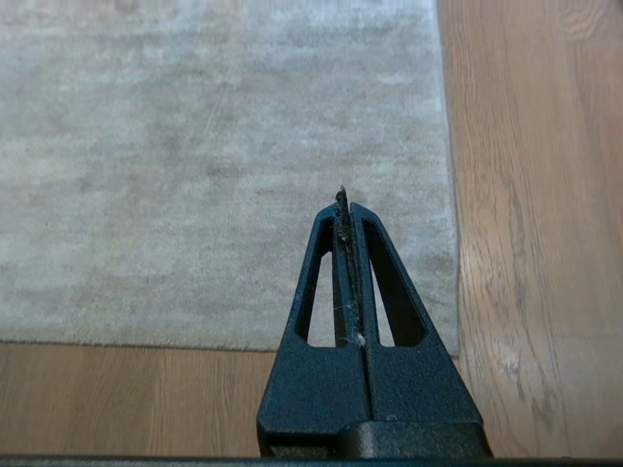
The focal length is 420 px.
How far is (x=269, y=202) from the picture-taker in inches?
30.44

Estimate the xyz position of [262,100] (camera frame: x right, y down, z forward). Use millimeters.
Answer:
(-100, -271, 857)

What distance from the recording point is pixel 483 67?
872 millimetres

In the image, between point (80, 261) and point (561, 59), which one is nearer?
point (80, 261)

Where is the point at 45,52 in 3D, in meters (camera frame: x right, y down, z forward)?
(-0.588, -0.400, 0.926)

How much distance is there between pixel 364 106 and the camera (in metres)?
0.84

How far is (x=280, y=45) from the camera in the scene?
909 mm

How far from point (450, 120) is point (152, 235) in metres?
0.61

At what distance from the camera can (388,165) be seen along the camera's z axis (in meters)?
0.79

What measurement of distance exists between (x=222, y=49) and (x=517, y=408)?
88.1 centimetres

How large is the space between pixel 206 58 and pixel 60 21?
37.2cm

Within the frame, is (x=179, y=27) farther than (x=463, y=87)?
Yes

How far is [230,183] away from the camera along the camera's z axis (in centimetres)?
79.1

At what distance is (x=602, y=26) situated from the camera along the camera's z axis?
2.958 feet

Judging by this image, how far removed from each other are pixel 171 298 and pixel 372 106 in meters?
0.53

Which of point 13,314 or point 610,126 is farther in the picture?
point 610,126

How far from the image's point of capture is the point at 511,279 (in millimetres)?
708

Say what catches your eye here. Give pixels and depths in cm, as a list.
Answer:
- rug (154,163): 81.5 cm
